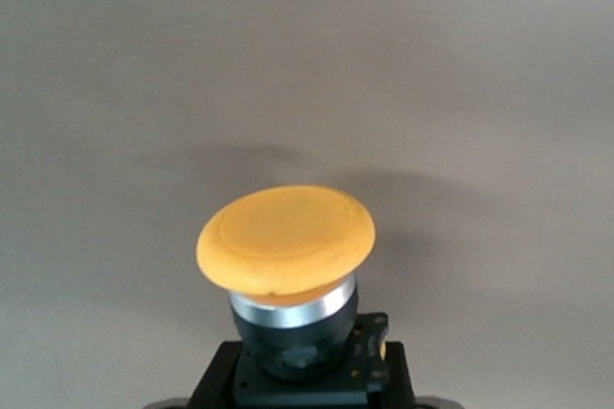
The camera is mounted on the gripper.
open gripper how much for the yellow button? Reply in plain English.
Answer: 37 millimetres
What's the depth to the yellow button? Reply in plain English.
Answer: 114 millimetres.
